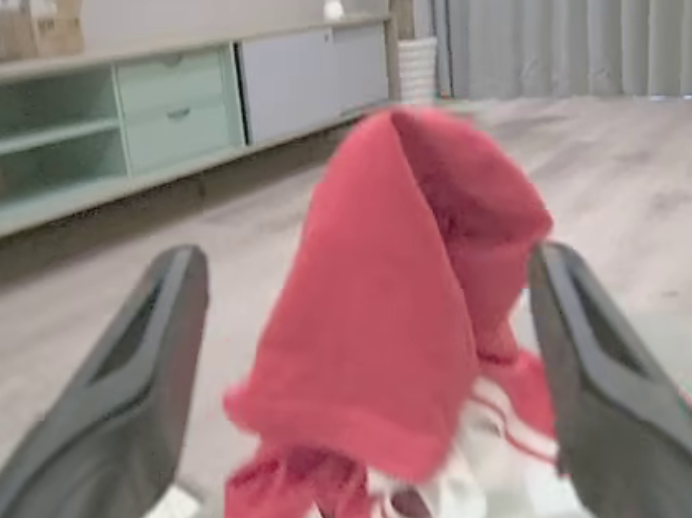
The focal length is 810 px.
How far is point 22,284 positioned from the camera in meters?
1.943

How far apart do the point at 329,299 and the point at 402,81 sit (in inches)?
127.07

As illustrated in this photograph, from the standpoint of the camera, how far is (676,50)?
11.814ft

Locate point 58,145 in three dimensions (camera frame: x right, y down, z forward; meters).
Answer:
(-0.777, -0.309, 2.187)

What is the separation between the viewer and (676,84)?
3644mm

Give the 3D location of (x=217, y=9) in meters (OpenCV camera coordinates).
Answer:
(-0.458, -0.897, 2.843)

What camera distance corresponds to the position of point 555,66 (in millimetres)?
3913

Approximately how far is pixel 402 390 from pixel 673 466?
0.224 meters

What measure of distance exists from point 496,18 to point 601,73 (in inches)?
23.82

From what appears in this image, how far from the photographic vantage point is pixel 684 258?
1670 mm

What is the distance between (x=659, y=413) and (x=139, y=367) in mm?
51

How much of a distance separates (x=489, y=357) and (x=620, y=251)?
1.508m

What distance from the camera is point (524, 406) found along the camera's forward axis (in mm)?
357

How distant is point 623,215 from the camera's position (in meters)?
2.004

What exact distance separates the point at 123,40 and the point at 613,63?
2.347m

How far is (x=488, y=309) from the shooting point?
1.039 feet

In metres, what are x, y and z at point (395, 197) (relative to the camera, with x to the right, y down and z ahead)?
(0.017, -0.021, 0.272)

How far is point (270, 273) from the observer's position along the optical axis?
72.25 inches
